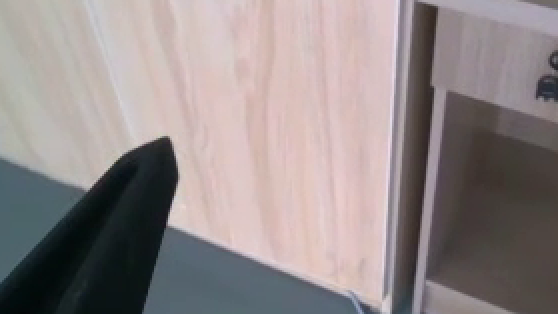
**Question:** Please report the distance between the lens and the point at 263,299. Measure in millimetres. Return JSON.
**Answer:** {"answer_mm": 1141}

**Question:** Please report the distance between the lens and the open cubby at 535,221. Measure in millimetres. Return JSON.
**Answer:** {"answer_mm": 1052}

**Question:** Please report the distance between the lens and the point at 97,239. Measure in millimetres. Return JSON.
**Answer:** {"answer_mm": 106}

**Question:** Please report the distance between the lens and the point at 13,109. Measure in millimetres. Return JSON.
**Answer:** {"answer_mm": 1158}

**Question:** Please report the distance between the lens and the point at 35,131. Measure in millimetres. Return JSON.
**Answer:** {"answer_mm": 1174}

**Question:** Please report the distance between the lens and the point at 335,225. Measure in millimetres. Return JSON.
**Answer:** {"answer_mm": 951}

